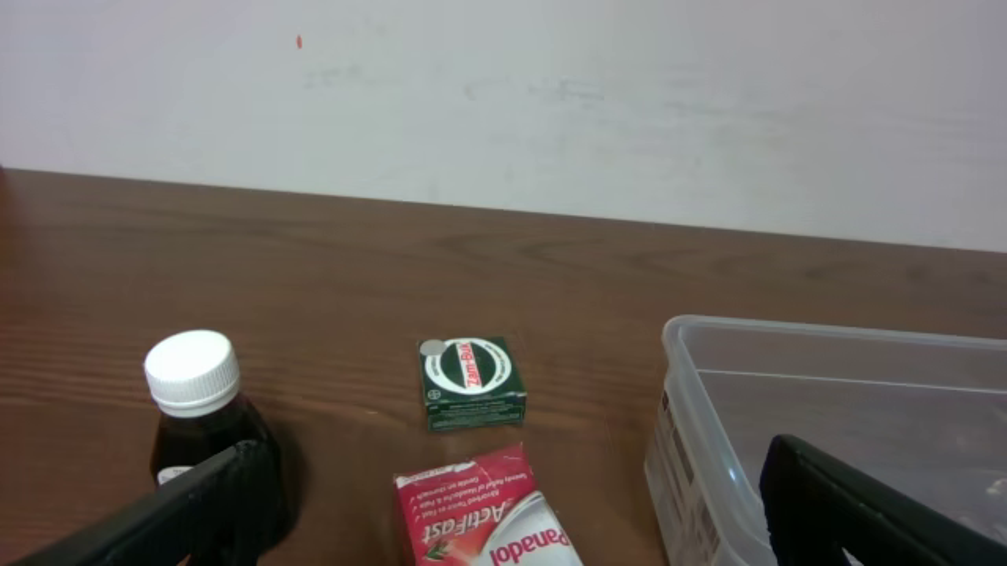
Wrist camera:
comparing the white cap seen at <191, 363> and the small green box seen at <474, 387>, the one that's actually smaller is the white cap.
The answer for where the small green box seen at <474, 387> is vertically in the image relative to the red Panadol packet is up.
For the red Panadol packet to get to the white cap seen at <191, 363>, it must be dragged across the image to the left.
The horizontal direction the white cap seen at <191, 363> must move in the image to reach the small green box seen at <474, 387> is right.
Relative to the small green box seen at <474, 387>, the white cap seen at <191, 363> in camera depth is closer.
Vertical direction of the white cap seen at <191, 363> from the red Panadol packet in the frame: up
